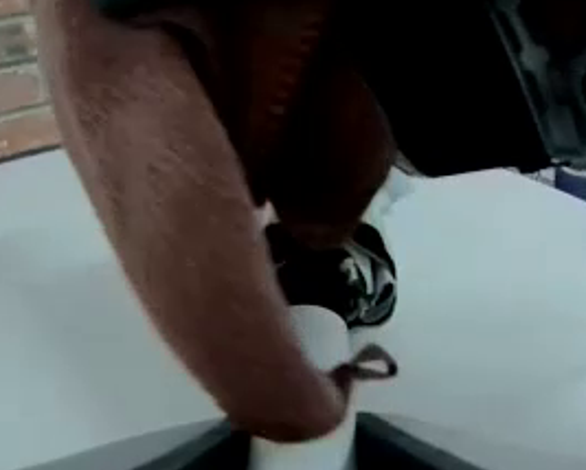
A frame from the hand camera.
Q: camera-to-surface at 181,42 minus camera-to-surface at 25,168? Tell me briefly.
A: About -11 in.
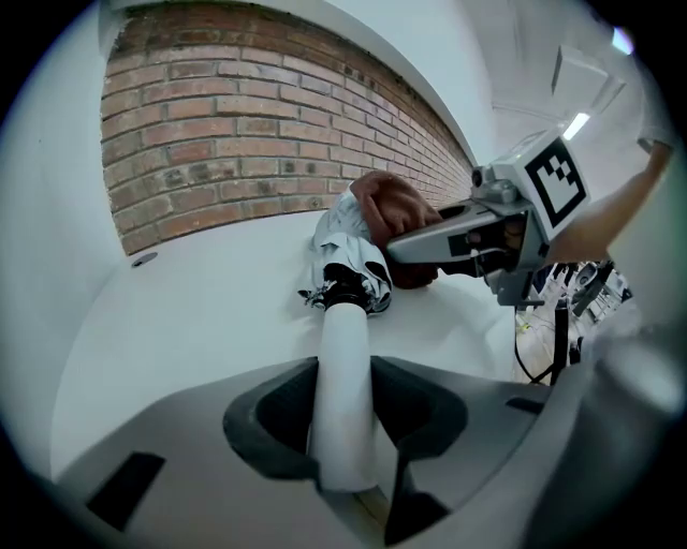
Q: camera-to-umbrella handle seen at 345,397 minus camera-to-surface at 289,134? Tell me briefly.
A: About -12 in.
